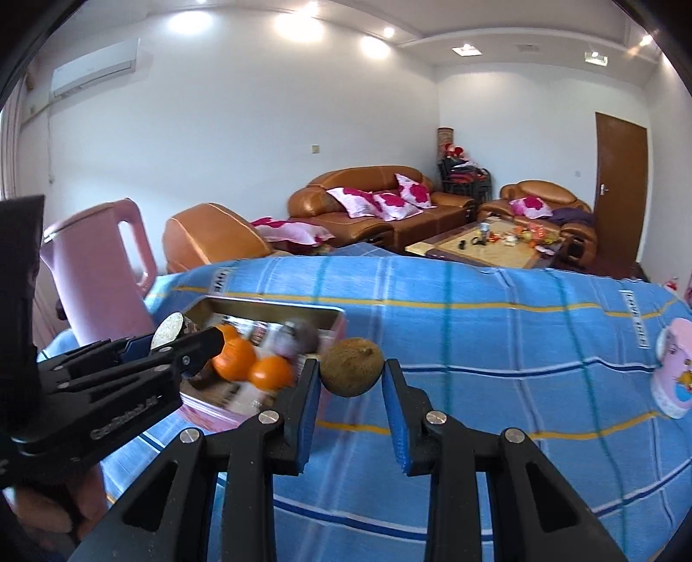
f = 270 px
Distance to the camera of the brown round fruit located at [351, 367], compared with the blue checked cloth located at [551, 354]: closer.
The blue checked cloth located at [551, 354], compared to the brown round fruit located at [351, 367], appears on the right side in the image.
